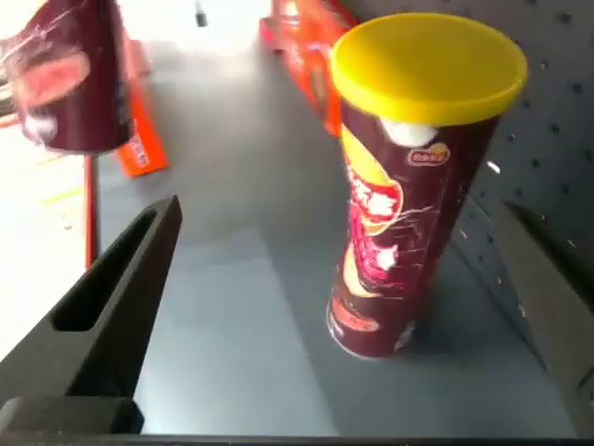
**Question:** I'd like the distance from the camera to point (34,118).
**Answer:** I'd estimate 22.9 cm.

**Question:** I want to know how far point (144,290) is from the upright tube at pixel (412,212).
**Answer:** That's roughly 10.7 cm.

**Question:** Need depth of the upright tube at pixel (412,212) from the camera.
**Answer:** The upright tube at pixel (412,212) sits about 16.2 cm away.

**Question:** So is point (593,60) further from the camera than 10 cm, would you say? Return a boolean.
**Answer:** true

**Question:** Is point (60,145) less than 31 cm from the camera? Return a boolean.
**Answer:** true

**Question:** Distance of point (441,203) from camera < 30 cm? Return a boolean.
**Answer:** true

